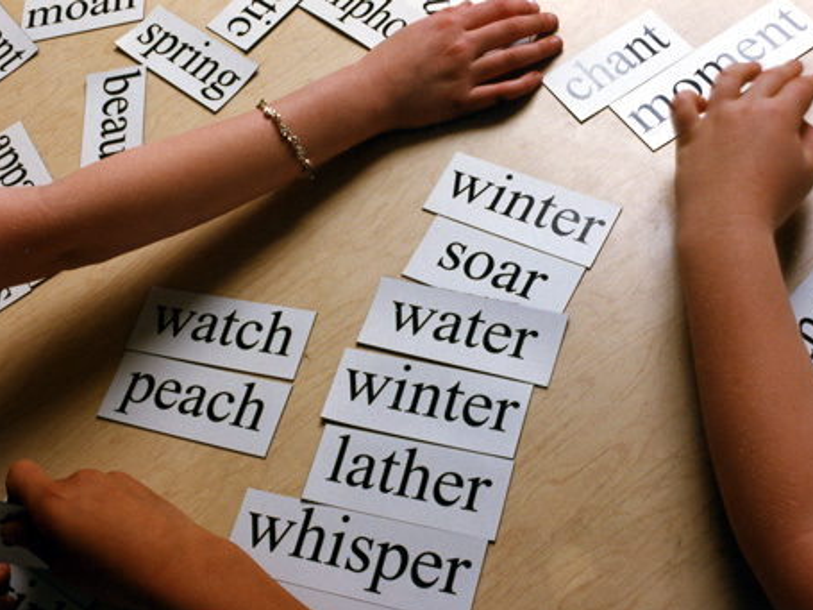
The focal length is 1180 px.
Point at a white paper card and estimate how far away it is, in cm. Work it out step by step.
Position in the image: (427, 403)
Opposite edges: (333, 385), (522, 419)
Span in pixels = sqrt((522 - 333)**2 + (419 - 385)**2) = 192 px
Physical span ~ 11.0 cm
Depth = focal length * physical span / span in pixels = 1180 * 11.0 / 192 = 67.6 cm
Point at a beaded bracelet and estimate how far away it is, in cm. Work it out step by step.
Position in the image: (288, 136)
Opposite edges: (261, 99), (311, 177)
Span in pixels = sqrt((311 - 261)**2 + (177 - 99)**2) = 93 px
Physical span ~ 5.7 cm
Depth = focal length * physical span / span in pixels = 1180 * 5.7 / 93 = 72.3 cm
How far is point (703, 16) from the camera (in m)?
0.758
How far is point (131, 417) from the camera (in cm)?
69.2
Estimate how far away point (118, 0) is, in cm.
82.1
